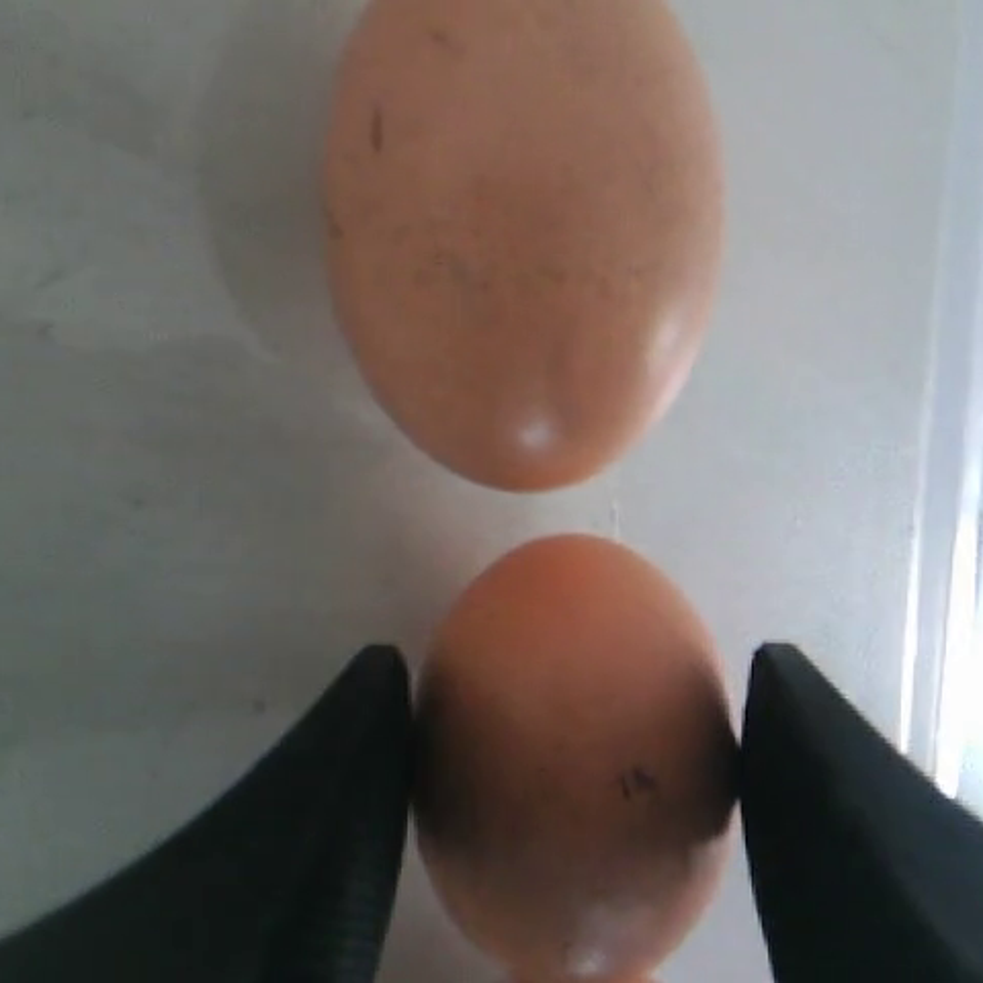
1. Give me the side offset to the brown egg located at [570, 768], measured from the fingertips.
Left: 1 millimeter.
2. Please report the distance between the lens and the brown egg located at [570, 768].
102 millimeters.
